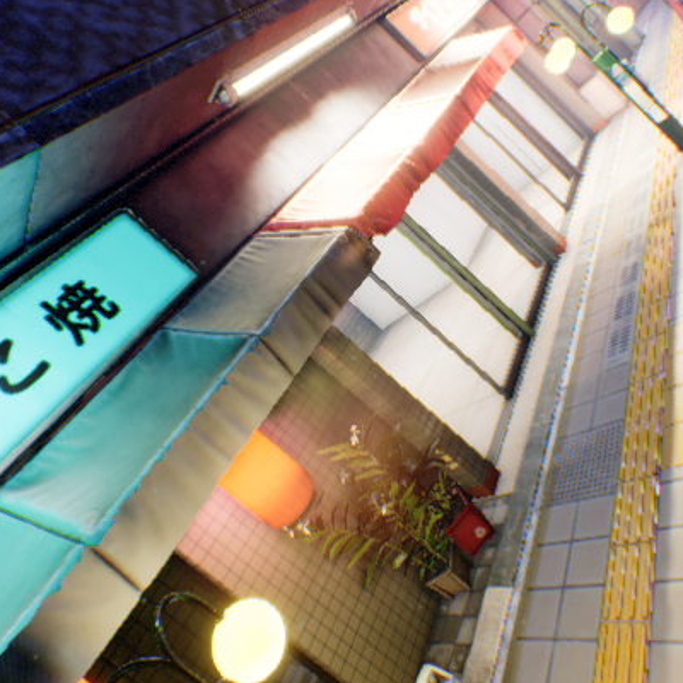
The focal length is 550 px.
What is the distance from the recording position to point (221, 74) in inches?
154

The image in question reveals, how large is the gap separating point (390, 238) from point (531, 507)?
7399 mm

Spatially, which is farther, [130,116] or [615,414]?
[615,414]

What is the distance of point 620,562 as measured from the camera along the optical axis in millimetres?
3685

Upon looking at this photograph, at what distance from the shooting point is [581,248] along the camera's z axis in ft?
23.8

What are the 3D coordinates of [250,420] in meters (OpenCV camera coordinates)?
(-0.50, 0.42, 3.08)

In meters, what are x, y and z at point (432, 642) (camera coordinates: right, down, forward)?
(0.74, 2.39, 4.71)

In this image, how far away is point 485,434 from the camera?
6149mm

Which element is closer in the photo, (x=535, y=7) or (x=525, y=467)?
(x=525, y=467)

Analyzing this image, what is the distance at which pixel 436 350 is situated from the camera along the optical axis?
9.29 metres

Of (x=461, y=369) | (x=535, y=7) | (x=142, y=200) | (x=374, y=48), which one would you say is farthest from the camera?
(x=535, y=7)

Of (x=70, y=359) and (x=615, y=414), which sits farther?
(x=615, y=414)

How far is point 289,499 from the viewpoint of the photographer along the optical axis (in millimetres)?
3838

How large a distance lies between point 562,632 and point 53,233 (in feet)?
13.7

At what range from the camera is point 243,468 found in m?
3.76

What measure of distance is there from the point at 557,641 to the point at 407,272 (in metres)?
8.64

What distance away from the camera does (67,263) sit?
11.6 feet

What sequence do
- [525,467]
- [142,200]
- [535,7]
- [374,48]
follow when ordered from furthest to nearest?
[535,7] > [374,48] > [525,467] > [142,200]

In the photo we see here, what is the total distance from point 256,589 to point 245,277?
227cm

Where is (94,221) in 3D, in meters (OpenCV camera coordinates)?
(-1.75, -0.87, 3.82)

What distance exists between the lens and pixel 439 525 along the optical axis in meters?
4.96

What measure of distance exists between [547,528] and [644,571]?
97 cm

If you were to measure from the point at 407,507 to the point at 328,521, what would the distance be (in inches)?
26.7
